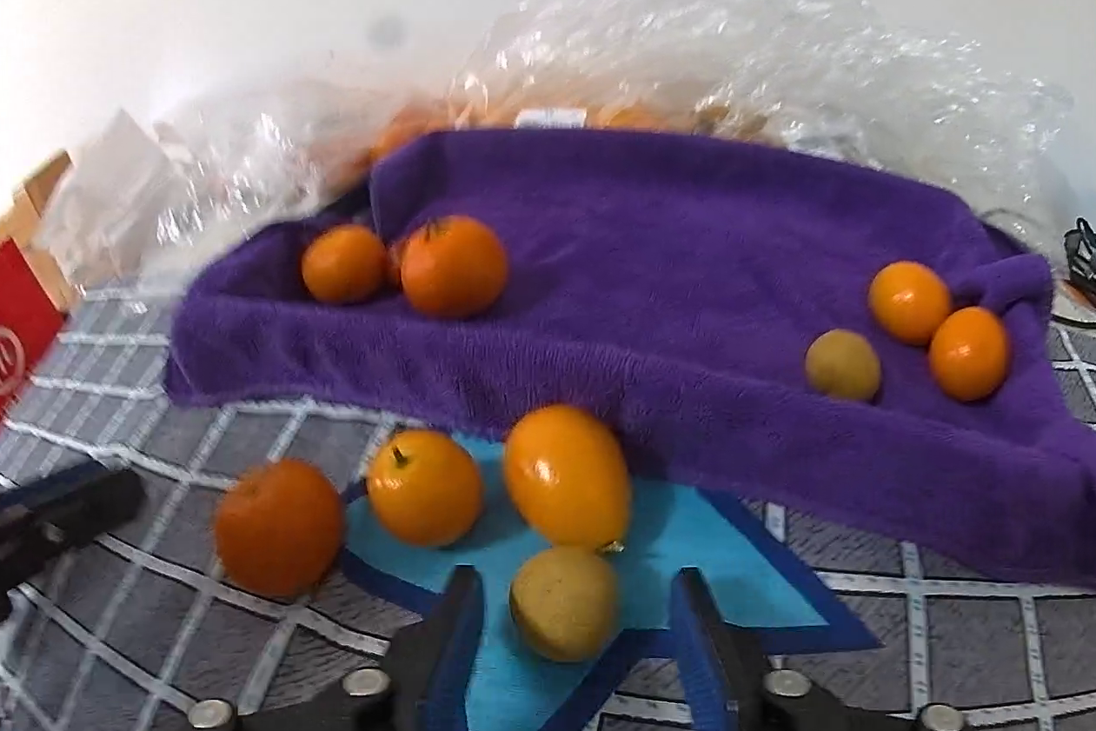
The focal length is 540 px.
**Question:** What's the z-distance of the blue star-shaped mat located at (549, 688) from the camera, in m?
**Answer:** Somewhere near 0.119 metres.

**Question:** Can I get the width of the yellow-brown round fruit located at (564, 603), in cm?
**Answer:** The yellow-brown round fruit located at (564, 603): about 2.5 centimetres.

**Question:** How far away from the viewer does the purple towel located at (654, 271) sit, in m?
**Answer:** That's 0.223 metres.

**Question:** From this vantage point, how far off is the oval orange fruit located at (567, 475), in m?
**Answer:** Estimated at 0.131 metres.

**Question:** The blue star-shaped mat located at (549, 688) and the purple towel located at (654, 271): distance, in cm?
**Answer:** About 17.3 centimetres, straight-line.

